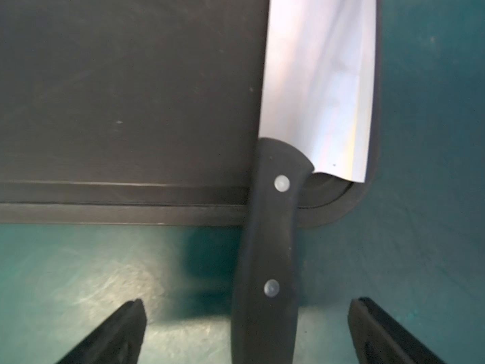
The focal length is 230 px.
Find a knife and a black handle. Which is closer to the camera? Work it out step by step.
Knife: pixel (320, 51), depth ≈ 13.4 cm
Black handle: pixel (266, 284), depth ≈ 10.9 cm
Compare the depths: 10.9 < 13.4
Closer to the camera: black handle
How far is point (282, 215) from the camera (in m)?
0.11
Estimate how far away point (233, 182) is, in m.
0.13
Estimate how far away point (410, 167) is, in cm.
14.2
